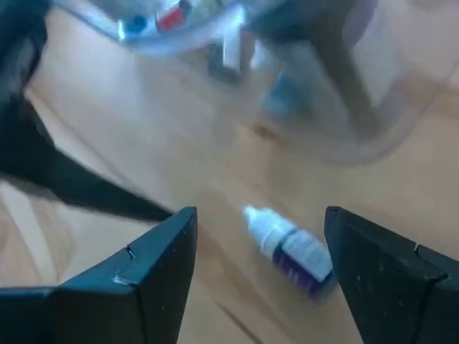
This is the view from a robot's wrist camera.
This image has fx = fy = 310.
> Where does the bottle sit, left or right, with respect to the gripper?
right
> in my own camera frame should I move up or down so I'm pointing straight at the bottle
down
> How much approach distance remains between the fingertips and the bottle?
0.2 inches
